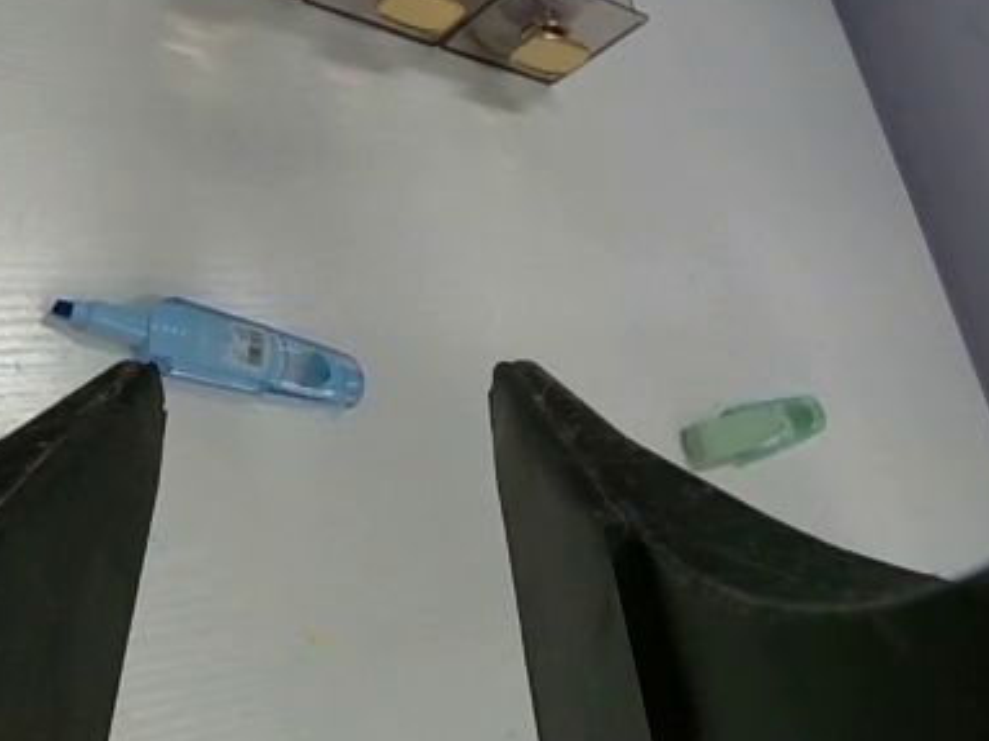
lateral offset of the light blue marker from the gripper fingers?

left by 2.1 inches

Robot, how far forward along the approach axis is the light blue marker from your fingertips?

4.5 inches

